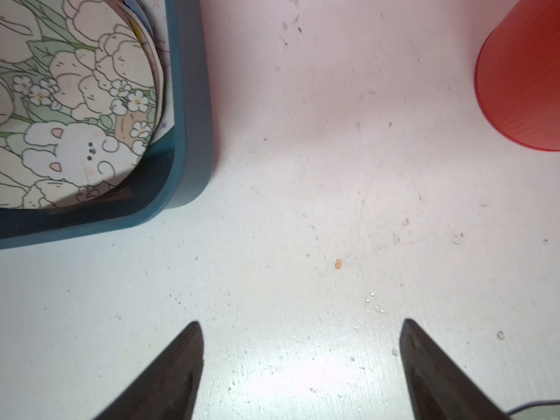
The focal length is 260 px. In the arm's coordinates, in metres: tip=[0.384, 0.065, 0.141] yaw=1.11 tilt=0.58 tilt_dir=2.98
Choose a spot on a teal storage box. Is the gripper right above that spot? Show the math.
Teal storage box: at (170, 178)
Where the gripper would land: (335, 264)
Offset right in the picture ~ -0.109 m
Offset up in the picture ~ 0.062 m
Picture right, in the arm's axes = (cos(yaw), sin(yaw)) = (cos(1.11), sin(1.11)) = (0.445, 0.896)
Picture up, in the arm's axes = (-sin(yaw), cos(yaw)) = (-0.896, 0.445)
Move = offset right * picture right + offset up * picture up = -0.109 * (0.445, 0.896) + 0.062 * (-0.896, 0.445) = (-0.104, -0.070) m
Goal = tip + move = (0.384, 0.065) + (-0.104, -0.070) = (0.280, -0.005) m
Length of the move = sqrt((-0.104)**2 + (-0.070)**2) = 0.125 m
Lined up (within 0.02 m)? 0.125 >= 0.02, so no
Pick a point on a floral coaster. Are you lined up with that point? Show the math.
Floral coaster: at (46, 61)
Where the gripper would land: (335, 264)
Offset right in the picture ~ -0.253 m
Offset up in the picture ~ 0.163 m
Picture right, in the arm's axes = (cos(yaw), sin(yaw)) = (cos(1.11), sin(1.11)) = (0.445, 0.896)
Picture up, in the arm's axes = (-sin(yaw), cos(yaw)) = (-0.896, 0.445)
Move = offset right * picture right + offset up * picture up = -0.253 * (0.445, 0.896) + 0.163 * (-0.896, 0.445) = (-0.259, -0.154) m
Goal = tip + move = (0.384, 0.065) + (-0.259, -0.154) = (0.125, -0.089) m
Length of the move = sqrt((-0.259)**2 + (-0.154)**2) = 0.301 m
Lined up (within 0.02 m)? 0.301 >= 0.02, so no
